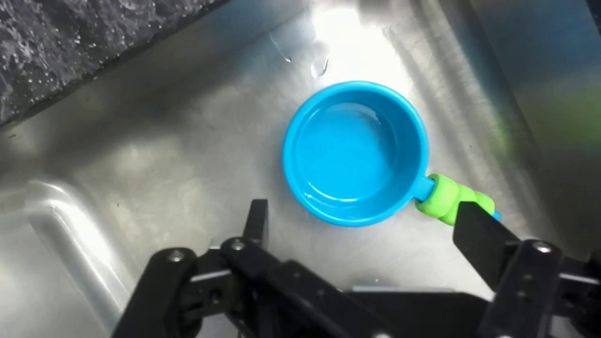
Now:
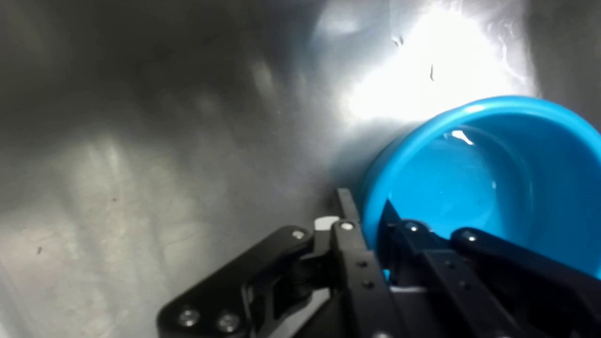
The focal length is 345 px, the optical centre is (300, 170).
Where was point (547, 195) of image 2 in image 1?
[388, 130]
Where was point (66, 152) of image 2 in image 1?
[124, 150]
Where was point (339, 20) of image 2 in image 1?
[254, 55]
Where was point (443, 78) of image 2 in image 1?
[318, 75]
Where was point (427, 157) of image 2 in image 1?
[318, 120]
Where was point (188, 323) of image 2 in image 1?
on the gripper
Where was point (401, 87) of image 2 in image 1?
[295, 84]
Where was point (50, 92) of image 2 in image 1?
[112, 119]
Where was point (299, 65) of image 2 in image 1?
[236, 83]
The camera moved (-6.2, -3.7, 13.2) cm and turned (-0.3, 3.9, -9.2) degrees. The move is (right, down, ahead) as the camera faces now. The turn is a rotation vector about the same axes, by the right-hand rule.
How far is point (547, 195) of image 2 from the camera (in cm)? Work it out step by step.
Same point in image 1: (388, 130)
Lens distortion: small
Without the rotation = (388, 130) rotated by (0.3, -3.9, 9.2) degrees = (369, 141)
Parallax in x = 369 - 547 = -178 px
Pixels from centre = 369 - 300 = 69 px
Depth = (focal length * move right - pixels from centre * move ahead) / parallax = (345 * (-6.2) - 69 * 13.2) / (-178) = (-2139 - 910.8) / (-178) = -3049.8 / (-178) = 17.1 cm
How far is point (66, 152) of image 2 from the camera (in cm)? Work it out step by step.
Same point in image 1: (124, 150)
Lens distortion: small
Without the rotation = (124, 150) rotated by (0.3, -3.9, 9.2) degrees = (99, 117)
Parallax in y = 117 - 152 = -35 px
Pixels from centre = 117 - 170 = -53 px
Depth = (focal length * move down - pixels from centre * move ahead) / parallax = (345 * (-3.7) - (-53) * 13.2) / (-35) = (-1276.5 - (-699.6)) / (-35) = -576.9 / (-35) = 16.5 cm
